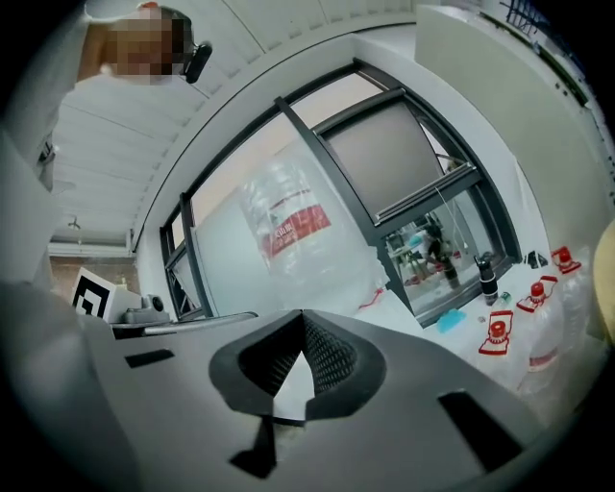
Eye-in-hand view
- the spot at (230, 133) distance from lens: 1.28 m.
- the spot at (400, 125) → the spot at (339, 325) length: 1.38 m.
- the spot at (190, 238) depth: 1.55 m.
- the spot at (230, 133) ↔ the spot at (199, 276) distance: 1.67 m.
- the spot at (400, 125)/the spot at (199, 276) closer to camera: The spot at (400, 125).
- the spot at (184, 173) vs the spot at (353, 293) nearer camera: The spot at (353, 293).
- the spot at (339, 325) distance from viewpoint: 0.08 m.
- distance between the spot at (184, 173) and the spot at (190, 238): 0.85 m.
